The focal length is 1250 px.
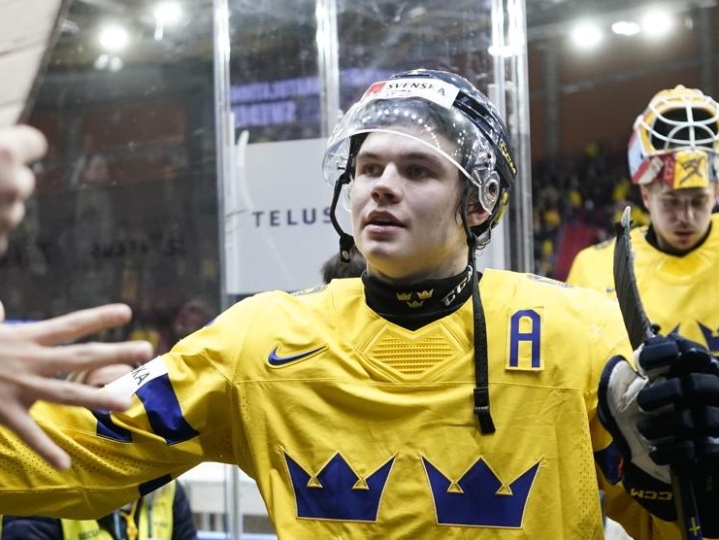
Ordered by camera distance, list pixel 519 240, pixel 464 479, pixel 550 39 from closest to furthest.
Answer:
pixel 464 479 < pixel 519 240 < pixel 550 39

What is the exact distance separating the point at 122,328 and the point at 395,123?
25.1 ft

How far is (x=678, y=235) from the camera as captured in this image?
4001 mm

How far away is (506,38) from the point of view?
395 centimetres

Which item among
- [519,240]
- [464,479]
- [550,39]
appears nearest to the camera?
[464,479]

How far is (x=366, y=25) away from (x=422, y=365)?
2409mm

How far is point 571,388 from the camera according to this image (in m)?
2.03

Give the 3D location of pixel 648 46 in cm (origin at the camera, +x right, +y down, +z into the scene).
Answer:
(311, -240, 1345)

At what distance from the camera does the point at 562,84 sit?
1415 cm

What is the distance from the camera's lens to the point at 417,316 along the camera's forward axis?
2.16 m

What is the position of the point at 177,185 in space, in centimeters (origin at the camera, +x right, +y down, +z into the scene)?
(-125, -58, 863)

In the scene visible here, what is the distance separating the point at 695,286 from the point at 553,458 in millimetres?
2061

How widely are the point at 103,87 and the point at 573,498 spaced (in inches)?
235

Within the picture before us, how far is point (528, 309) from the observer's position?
6.96ft

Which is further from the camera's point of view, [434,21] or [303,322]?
[434,21]

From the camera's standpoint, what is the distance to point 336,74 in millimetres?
4297

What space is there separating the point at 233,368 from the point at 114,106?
5.61 meters

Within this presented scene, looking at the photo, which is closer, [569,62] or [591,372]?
[591,372]

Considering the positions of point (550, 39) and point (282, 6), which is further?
point (550, 39)

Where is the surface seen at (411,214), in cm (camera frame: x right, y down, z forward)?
(9, -10, 215)

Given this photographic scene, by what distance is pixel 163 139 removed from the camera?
7.88 metres

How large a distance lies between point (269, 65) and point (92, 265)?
533cm

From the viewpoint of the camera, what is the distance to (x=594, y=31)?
13.5m
